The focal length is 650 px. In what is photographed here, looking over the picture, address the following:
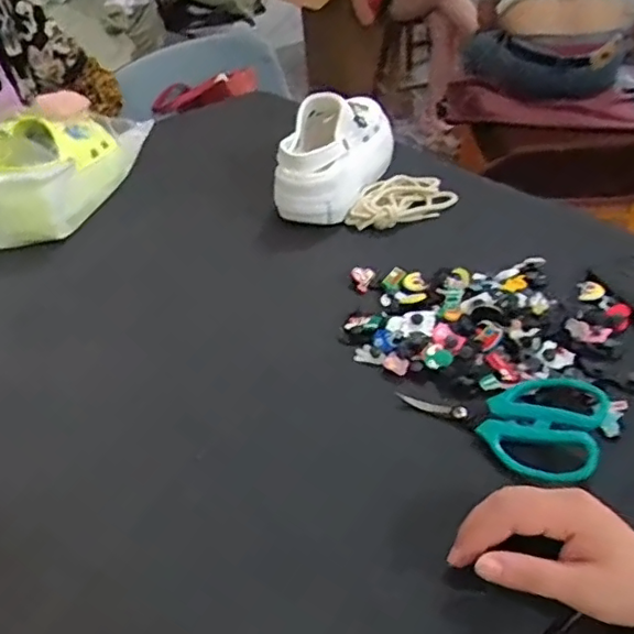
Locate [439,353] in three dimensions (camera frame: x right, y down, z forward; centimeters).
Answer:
(10.5, 3.2, 55.8)

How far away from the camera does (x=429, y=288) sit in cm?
63.3

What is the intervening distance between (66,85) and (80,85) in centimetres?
3.4

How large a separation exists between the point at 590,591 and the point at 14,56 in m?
1.175

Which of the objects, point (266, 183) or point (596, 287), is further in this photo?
point (266, 183)

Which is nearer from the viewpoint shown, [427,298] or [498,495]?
[498,495]

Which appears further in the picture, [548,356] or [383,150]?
[383,150]

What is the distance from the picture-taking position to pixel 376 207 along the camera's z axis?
30.24 inches

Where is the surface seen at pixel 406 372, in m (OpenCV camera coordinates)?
(0.077, 0.048, 0.556)

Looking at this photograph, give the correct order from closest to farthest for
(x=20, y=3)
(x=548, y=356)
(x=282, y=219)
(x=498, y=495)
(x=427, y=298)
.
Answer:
1. (x=498, y=495)
2. (x=548, y=356)
3. (x=427, y=298)
4. (x=282, y=219)
5. (x=20, y=3)

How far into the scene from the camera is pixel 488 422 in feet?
1.619

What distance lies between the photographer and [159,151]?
0.900 metres

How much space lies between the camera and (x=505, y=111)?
2220 mm

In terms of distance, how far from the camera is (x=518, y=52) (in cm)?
240.8

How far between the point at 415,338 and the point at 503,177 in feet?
5.132

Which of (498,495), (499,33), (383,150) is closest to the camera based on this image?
(498,495)

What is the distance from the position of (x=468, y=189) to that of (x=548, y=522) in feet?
1.710

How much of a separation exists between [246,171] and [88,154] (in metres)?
0.223

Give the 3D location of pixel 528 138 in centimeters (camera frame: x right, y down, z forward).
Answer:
(64.7, -54.6, 198.6)

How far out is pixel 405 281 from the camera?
2.165ft

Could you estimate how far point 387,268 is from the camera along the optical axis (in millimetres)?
798

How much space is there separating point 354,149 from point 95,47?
7.208 ft

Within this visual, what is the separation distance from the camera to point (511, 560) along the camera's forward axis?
37.3 centimetres
